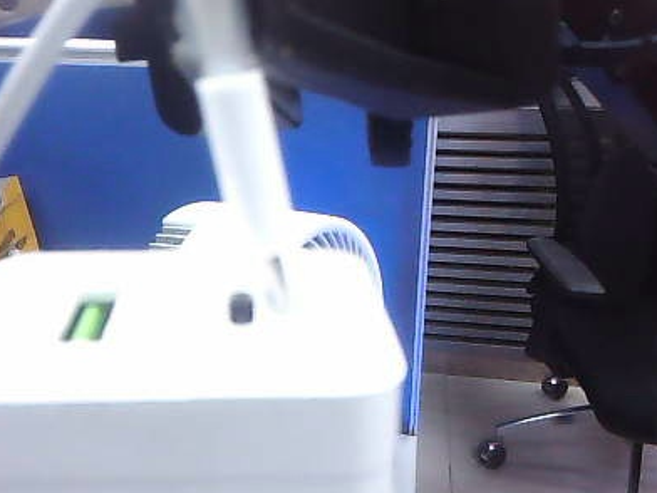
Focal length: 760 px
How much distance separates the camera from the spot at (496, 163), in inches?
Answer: 89.9 in
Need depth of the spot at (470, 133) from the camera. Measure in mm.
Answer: 2248 mm
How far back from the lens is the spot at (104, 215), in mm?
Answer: 892 mm
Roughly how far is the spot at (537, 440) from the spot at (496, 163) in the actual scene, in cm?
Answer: 81.4 cm
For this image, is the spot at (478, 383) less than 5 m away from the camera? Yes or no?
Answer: yes
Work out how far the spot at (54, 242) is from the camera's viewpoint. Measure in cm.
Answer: 91.4 cm
